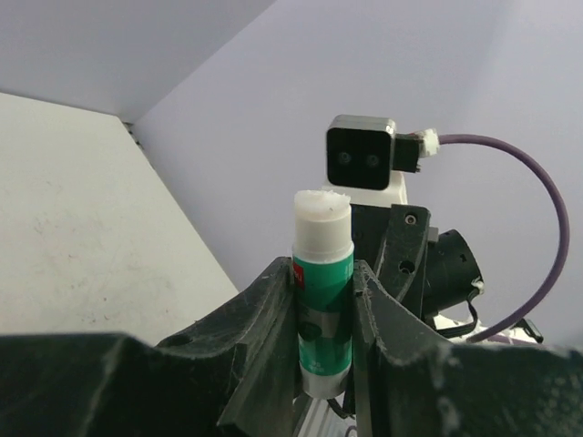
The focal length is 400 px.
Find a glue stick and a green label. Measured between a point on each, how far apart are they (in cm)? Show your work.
Glue stick: at (323, 248), depth ~ 11.3 cm
Green label: at (323, 279), depth ~ 11.7 cm
Gap across the image ~ 1.0 cm
Depth gap = 11.7 - 11.3 = 0.4 cm
Straight-line distance = sqrt(gap across the image**2 + depth gap**2) = sqrt(1.0**2 + 0.4**2) = 1.1 cm
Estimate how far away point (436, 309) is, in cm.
30.1
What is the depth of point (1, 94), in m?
0.595
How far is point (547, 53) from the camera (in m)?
0.797
